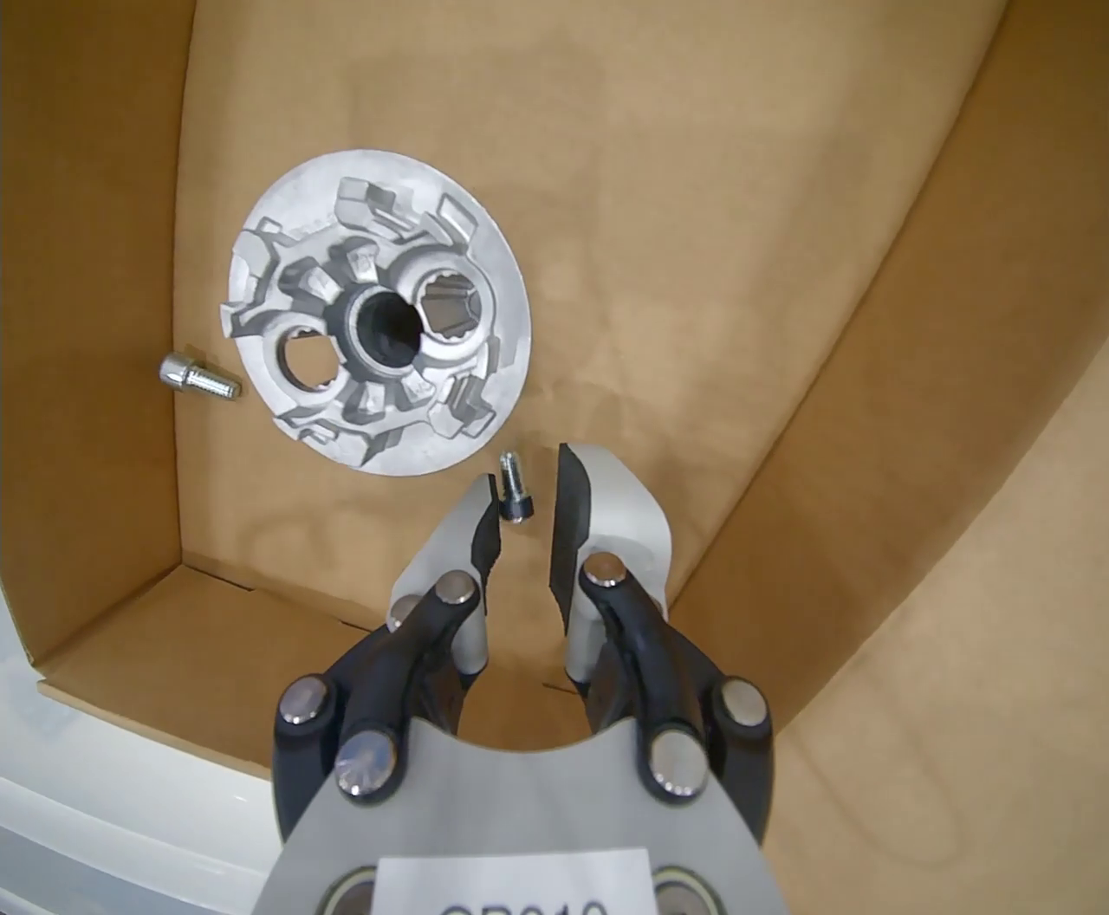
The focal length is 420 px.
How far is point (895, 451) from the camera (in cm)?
10.3
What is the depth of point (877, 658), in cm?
9.5
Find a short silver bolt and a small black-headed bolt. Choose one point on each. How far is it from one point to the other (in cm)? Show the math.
Short silver bolt: at (199, 377), depth ≈ 13.5 cm
Small black-headed bolt: at (515, 491), depth ≈ 11.9 cm
Offset across the image ≈ 11.3 cm
Depth offset = 13.5 - 11.9 = 1.6 cm
Total distance = √(offset across the image² + depth offset²) = √(11.3² + 1.6²) = 11.4 cm
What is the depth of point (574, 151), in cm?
11.0
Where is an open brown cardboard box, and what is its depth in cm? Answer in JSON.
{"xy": [694, 217], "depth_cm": 11.5}
